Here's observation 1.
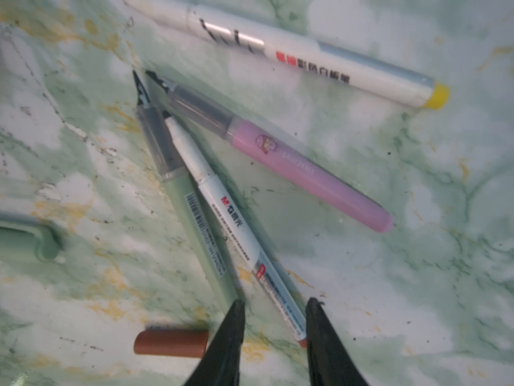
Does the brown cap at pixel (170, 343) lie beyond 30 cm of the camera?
No.
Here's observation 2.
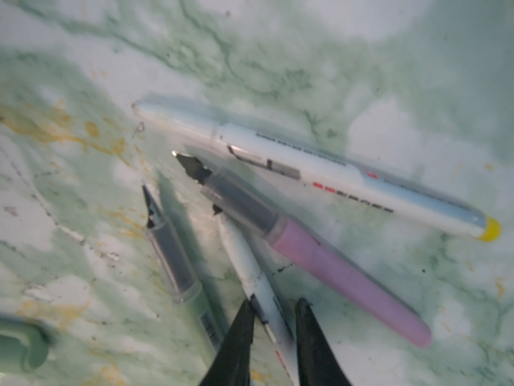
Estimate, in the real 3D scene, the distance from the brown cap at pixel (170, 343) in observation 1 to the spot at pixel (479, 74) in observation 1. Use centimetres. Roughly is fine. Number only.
19
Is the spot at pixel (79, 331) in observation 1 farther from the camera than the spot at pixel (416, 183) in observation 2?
Yes.
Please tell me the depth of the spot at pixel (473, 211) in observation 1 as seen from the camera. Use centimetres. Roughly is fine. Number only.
10
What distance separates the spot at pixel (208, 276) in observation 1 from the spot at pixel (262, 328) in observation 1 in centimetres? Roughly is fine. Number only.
5
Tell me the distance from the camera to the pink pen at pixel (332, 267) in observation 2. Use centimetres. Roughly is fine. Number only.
8
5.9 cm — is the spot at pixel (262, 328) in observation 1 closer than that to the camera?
No.
